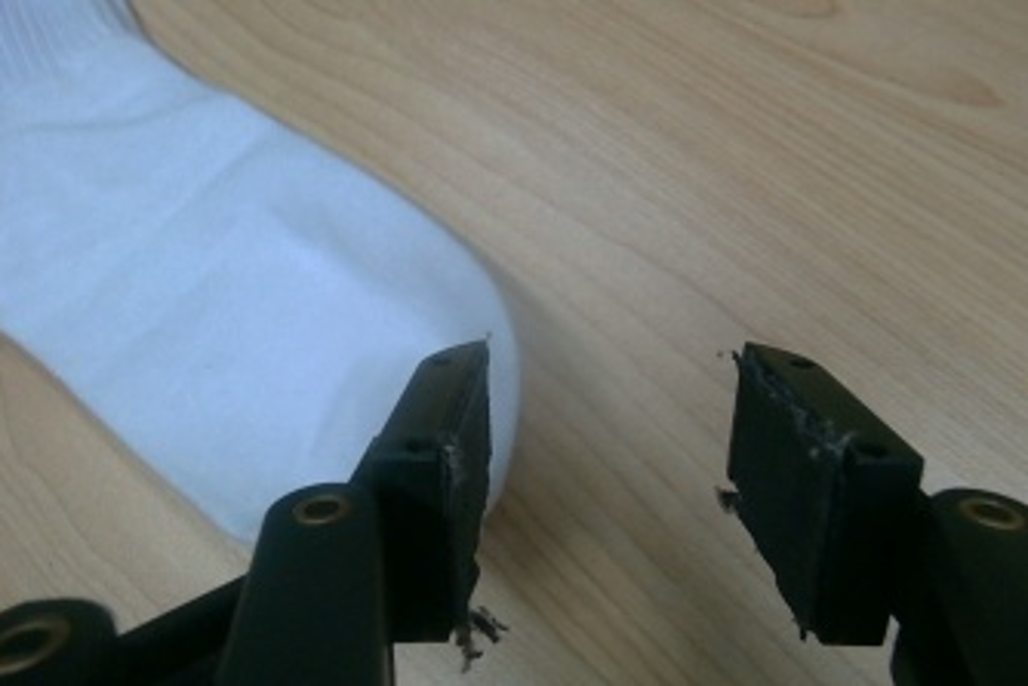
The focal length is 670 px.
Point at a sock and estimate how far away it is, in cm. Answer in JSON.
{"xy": [232, 290], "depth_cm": 16.9}
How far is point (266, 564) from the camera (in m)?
0.061
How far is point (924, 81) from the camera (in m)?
0.182
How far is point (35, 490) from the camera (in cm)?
15.7
